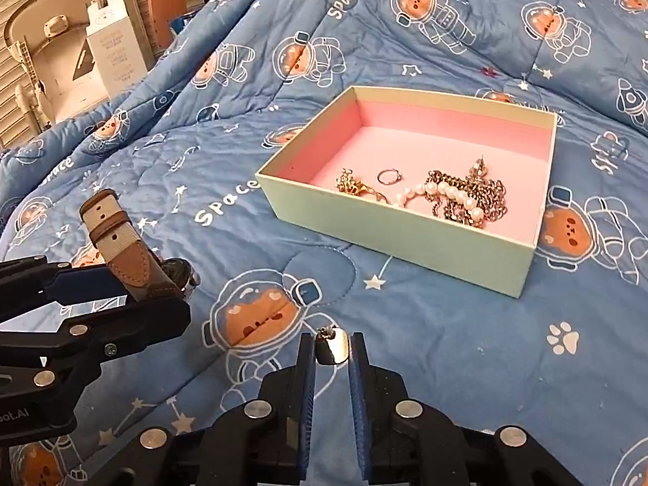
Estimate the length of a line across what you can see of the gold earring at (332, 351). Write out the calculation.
Actual size ≈ 1.5 cm
Endpoints: (332, 326), (332, 365)
Apparent size = 365 − 326 = 39 px
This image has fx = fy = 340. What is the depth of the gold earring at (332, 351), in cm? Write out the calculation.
Distance = focal length × actual size / apparent size = 340 × 1.5 / 39 = 13.1 cm
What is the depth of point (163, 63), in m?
0.462
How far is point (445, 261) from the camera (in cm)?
19.8
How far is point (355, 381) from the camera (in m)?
0.097
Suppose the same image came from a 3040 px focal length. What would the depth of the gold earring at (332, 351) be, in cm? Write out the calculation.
Distance = focal length × actual size / apparent size = 3040 × 1.5 / 39 = 116.9 cm
